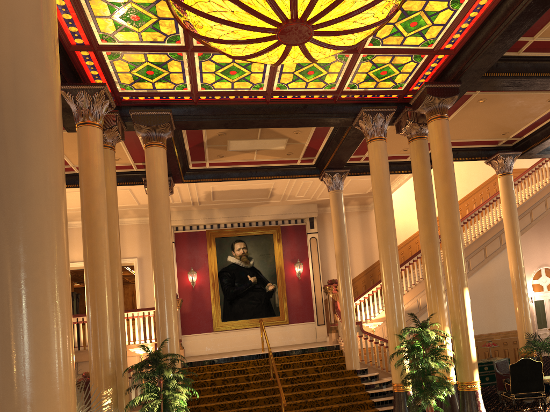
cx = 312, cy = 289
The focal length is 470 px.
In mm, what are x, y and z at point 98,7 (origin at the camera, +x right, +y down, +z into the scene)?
(-2631, -3410, 5642)

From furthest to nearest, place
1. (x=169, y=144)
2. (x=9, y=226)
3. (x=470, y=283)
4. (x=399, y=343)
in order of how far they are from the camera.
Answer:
1. (x=470, y=283)
2. (x=169, y=144)
3. (x=399, y=343)
4. (x=9, y=226)

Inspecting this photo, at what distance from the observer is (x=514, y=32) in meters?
6.60

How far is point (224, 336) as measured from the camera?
615 inches

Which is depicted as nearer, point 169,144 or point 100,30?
point 100,30

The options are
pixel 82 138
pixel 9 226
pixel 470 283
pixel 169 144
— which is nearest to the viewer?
pixel 9 226

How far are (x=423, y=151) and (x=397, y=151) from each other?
3.10 m

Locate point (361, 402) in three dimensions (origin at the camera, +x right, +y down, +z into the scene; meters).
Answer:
(1.11, 2.45, 10.13)

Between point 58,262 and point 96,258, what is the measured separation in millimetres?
4865

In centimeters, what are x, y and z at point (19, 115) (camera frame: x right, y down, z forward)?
(-134, -79, 212)

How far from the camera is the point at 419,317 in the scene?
1322cm

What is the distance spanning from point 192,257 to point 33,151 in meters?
13.8

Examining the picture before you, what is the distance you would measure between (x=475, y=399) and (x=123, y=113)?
7598mm

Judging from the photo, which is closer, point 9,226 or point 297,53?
point 9,226

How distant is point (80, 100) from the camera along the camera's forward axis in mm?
6752

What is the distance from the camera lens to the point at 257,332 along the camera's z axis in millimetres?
15844

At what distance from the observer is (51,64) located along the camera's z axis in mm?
2269

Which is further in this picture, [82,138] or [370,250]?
[370,250]

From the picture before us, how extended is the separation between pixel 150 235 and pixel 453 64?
5705 millimetres

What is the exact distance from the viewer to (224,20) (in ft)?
17.8

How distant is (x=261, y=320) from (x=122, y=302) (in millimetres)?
5413

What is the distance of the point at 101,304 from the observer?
6.61 m

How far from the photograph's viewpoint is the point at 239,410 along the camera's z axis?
9.80 meters
